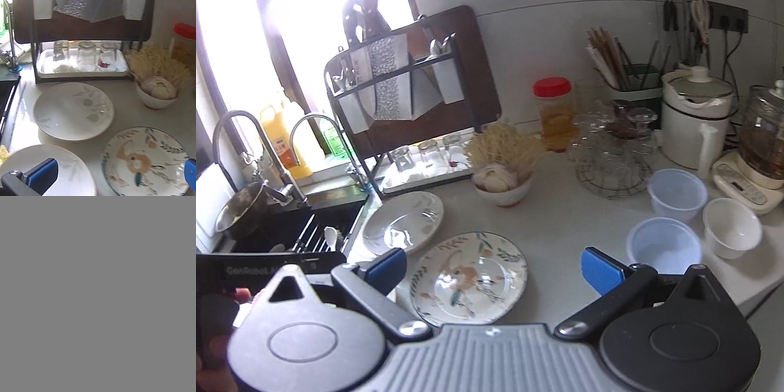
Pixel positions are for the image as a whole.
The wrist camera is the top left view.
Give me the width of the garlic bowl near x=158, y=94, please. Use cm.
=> Approximately 5.2 centimetres.
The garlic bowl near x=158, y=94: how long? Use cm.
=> 8.7 centimetres.
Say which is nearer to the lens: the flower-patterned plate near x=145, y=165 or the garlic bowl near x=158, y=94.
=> The flower-patterned plate is nearer the lens.
